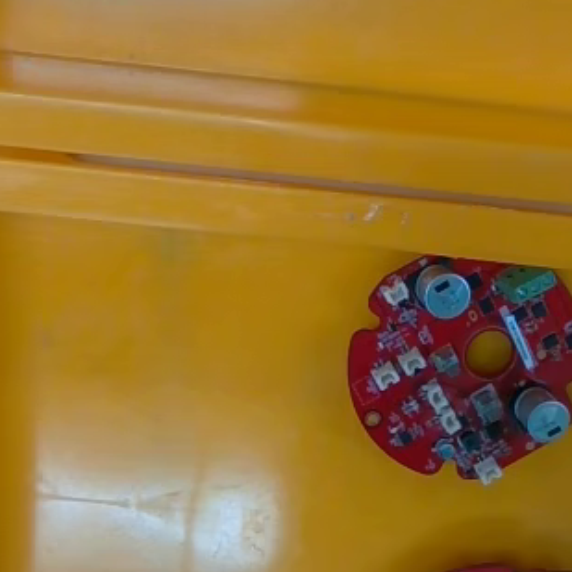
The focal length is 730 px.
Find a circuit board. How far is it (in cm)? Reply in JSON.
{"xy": [415, 385], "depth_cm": 26.7}
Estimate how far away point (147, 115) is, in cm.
18.9
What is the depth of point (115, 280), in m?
0.269
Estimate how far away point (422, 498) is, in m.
0.298
